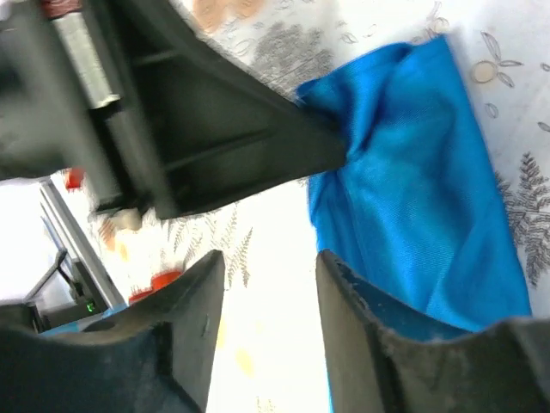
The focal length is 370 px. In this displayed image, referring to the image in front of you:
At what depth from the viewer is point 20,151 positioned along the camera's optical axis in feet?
0.452

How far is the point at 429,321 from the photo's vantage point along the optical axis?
0.076 meters

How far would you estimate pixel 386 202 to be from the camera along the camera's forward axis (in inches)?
6.38

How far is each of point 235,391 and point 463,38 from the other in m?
0.277

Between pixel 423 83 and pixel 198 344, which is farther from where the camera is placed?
pixel 423 83

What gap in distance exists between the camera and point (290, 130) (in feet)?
0.501

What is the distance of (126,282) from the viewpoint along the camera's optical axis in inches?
16.70

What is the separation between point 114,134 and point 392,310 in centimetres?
11.0

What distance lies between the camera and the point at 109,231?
44.0 centimetres

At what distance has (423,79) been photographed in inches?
5.36

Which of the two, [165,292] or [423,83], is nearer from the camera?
[165,292]

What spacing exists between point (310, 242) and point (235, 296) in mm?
90

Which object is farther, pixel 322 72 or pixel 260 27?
pixel 260 27

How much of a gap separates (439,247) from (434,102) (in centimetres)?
5.5

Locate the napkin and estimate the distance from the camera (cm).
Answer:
[418,199], 15.1 cm

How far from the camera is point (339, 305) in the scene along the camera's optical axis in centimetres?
10.3

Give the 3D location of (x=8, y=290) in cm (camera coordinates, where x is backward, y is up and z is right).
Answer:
(-72.3, -16.6, -52.9)

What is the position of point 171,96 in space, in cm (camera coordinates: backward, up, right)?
(-13.8, 4.1, -3.9)
